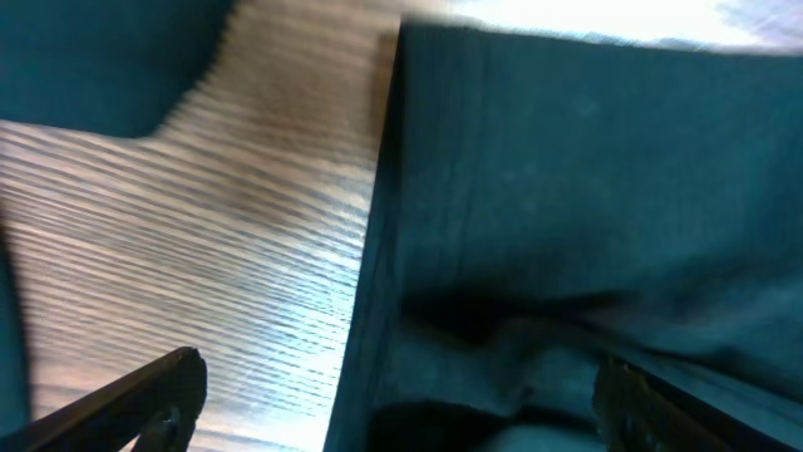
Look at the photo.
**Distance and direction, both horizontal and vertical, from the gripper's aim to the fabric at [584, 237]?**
About 5.7cm right and 1.4cm up.

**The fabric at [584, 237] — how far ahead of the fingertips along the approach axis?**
It's 4.1cm.

